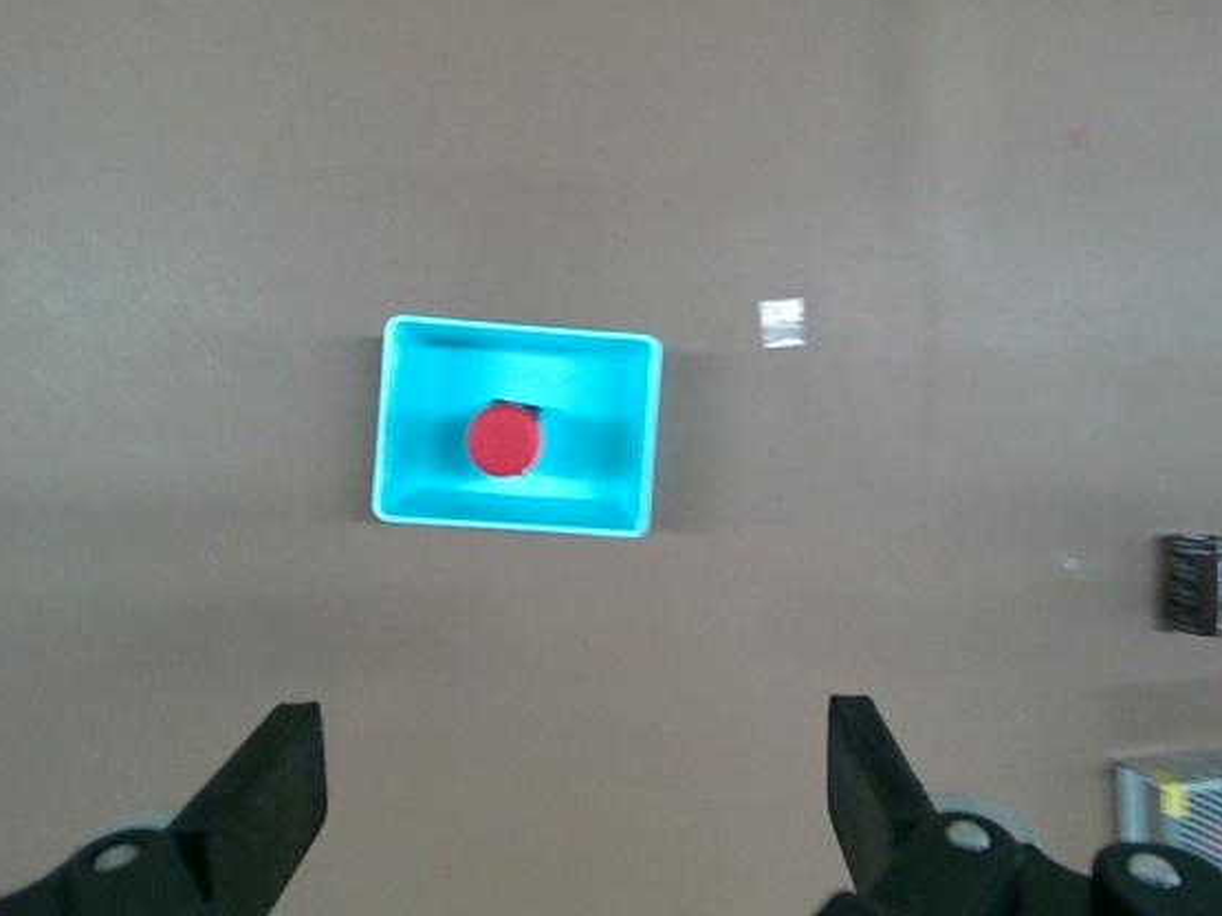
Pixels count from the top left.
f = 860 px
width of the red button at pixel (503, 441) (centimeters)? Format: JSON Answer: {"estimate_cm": 4}
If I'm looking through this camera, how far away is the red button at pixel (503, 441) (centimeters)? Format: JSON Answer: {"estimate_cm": 45}
